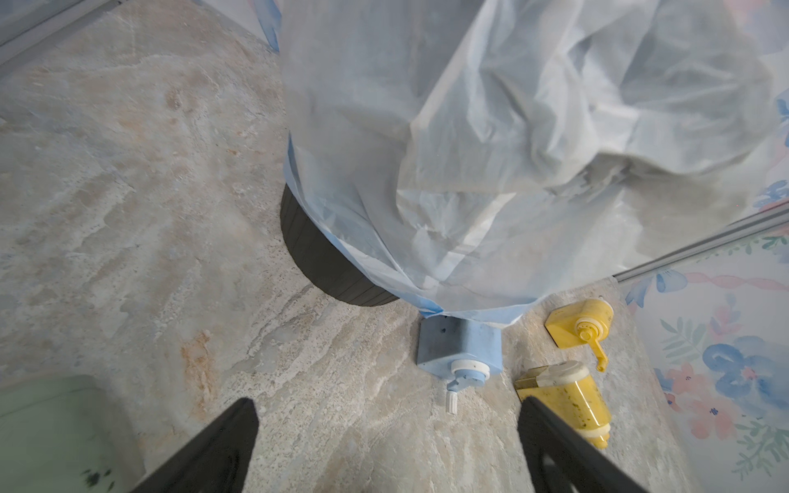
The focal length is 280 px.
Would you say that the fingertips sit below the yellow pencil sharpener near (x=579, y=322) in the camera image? Yes.
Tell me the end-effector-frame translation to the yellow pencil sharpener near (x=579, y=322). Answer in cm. 30 cm to the right, then 20 cm down, then 27 cm forward.
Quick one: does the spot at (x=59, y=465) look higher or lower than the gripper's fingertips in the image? Lower.
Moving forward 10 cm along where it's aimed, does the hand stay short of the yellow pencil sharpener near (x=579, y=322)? Yes
